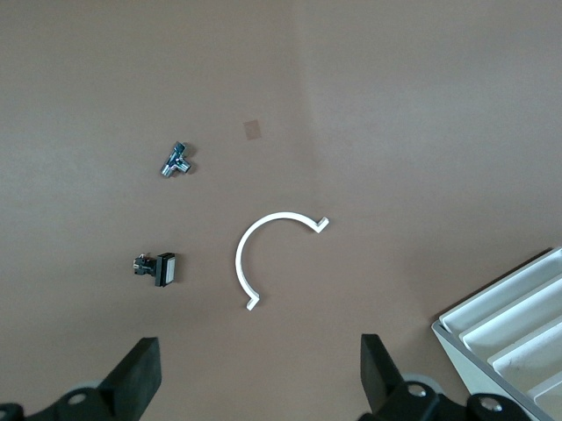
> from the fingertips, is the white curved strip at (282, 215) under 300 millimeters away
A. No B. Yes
A. No
